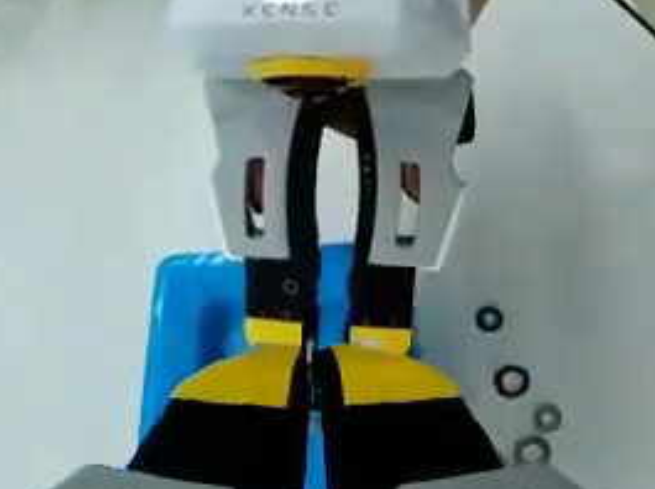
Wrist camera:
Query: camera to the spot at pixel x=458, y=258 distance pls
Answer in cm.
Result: 29.3cm.
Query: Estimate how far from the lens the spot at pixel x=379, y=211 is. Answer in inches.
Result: 6.4in.
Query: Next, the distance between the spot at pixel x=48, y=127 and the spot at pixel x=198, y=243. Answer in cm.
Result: 18.6cm.
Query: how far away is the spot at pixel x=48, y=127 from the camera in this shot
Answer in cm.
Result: 37.7cm.
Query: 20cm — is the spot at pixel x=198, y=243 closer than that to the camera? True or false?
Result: False.
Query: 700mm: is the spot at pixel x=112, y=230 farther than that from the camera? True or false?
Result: False.
